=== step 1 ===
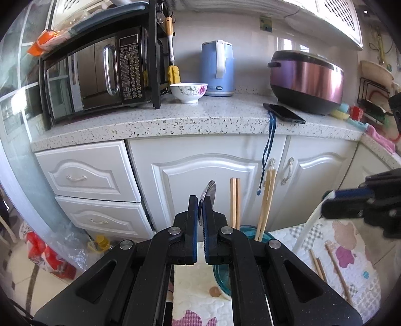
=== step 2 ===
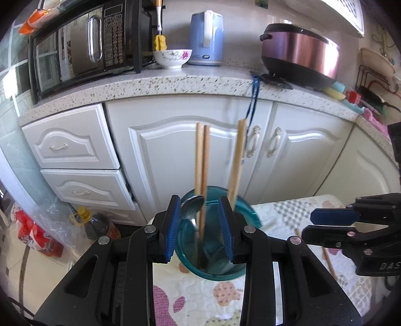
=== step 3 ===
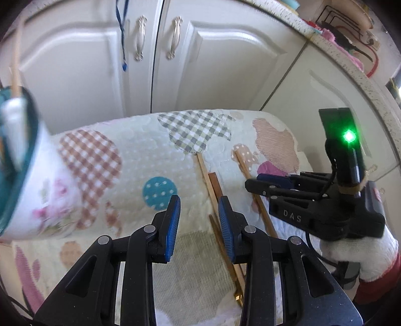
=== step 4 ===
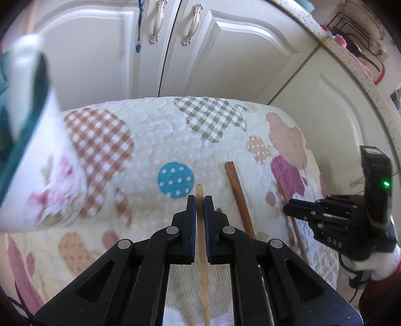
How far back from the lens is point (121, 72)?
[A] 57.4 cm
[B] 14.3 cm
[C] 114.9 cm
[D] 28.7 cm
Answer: D
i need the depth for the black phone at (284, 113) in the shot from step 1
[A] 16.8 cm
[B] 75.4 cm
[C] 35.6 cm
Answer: C
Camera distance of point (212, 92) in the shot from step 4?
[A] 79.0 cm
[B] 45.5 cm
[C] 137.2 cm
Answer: B
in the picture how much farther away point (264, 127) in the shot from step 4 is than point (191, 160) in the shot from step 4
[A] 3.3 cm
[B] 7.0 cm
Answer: B
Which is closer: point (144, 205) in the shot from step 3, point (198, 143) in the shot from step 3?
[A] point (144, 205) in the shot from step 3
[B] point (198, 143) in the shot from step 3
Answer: A
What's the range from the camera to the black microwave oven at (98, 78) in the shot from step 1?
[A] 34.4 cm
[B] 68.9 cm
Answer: A
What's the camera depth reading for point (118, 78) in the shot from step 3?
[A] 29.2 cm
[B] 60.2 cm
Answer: A
